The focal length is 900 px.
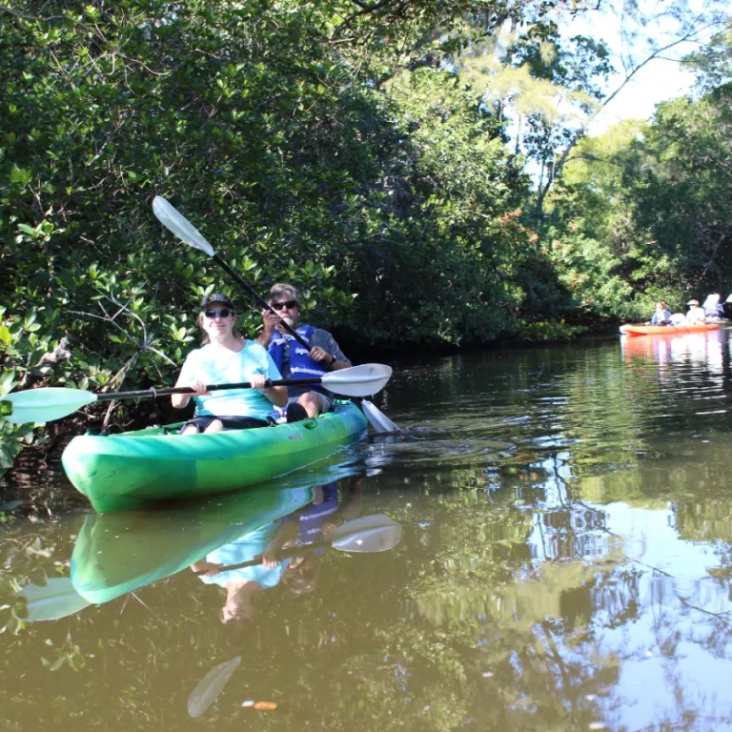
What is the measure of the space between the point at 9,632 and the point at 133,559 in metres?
1.00

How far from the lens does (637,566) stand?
3.63m

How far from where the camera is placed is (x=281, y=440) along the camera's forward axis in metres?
6.16

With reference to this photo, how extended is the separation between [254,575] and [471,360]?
49.6ft

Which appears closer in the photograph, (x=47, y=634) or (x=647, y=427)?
(x=47, y=634)

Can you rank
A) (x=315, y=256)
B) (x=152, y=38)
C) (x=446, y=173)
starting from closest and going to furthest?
(x=152, y=38) → (x=315, y=256) → (x=446, y=173)

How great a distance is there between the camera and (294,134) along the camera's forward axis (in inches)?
577

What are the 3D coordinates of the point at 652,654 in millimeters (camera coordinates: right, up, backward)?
(895, -901, -2803)

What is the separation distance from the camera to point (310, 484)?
607 cm

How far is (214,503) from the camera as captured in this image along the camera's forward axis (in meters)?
5.51

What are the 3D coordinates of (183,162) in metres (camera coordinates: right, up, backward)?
(-1.90, 2.11, -9.31)

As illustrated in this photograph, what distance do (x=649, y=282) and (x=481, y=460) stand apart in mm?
33422

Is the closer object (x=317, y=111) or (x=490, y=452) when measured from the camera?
(x=490, y=452)

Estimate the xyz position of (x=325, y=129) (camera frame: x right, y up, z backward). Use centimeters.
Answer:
(-71, 414, -1566)

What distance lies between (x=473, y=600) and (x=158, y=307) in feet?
17.4

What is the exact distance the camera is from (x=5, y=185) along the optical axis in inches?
275

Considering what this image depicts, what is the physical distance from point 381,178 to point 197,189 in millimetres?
10250

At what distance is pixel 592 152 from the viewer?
50.7m

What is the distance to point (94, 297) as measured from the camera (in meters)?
6.98

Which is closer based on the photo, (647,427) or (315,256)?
(647,427)

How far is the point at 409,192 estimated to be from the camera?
19.9 meters

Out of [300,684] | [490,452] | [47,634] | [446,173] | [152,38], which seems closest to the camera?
[300,684]

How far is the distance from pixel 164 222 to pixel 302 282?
2862mm
